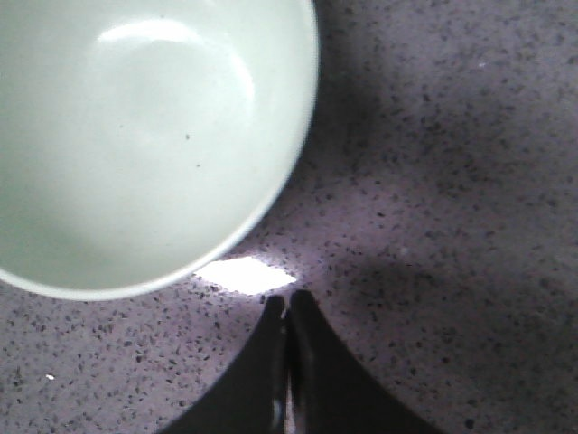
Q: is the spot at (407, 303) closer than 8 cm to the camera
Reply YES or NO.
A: NO
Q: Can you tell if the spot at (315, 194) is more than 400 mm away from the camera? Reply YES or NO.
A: NO
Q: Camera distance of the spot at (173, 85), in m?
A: 0.177 m
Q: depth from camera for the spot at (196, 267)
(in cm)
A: 11.8 cm
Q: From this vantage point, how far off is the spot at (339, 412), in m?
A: 0.064 m
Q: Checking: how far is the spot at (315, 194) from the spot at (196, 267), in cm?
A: 6.8 cm
